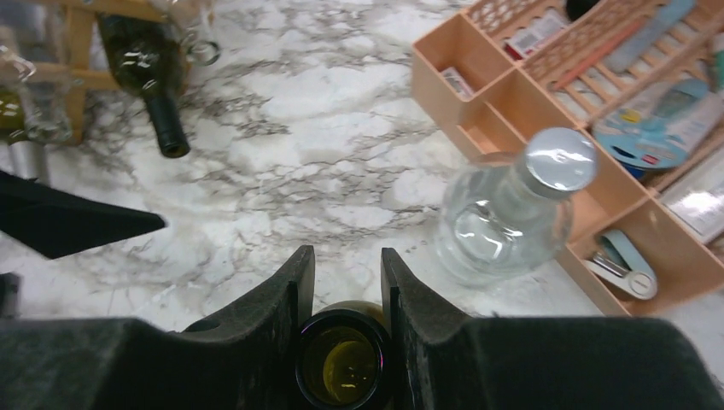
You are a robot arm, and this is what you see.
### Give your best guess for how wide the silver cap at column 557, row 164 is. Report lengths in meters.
0.032 m

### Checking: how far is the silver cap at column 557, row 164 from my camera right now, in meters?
0.169 m

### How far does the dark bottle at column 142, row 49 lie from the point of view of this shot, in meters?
0.384 m

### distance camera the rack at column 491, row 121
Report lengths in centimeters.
37.8 cm

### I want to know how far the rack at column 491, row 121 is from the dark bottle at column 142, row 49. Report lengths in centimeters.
37.1 cm

